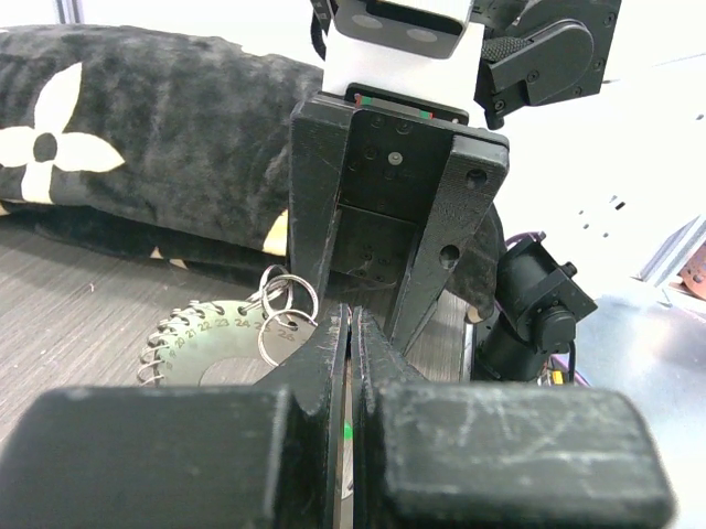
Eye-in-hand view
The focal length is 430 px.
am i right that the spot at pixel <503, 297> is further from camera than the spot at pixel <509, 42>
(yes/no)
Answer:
Yes
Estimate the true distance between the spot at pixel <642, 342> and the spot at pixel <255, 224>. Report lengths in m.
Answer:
0.516 m
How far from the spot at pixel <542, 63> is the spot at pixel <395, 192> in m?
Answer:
0.104 m
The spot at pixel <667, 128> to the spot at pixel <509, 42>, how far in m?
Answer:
0.211 m
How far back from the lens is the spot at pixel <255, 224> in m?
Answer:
0.409 m
